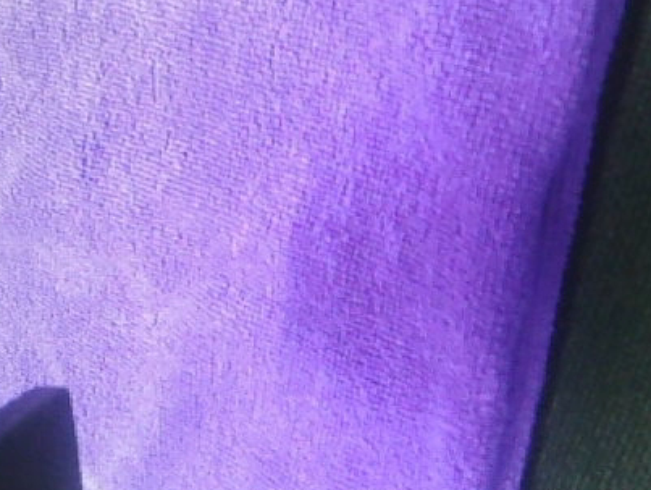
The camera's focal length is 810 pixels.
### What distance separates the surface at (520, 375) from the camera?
Close to 13.1cm.

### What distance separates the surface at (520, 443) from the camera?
Close to 13.4cm.

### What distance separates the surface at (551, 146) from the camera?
Close to 12.1cm.

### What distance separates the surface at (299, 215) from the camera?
Close to 14.3cm.

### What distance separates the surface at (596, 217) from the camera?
Close to 12.2cm.

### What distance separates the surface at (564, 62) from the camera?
Close to 11.7cm.

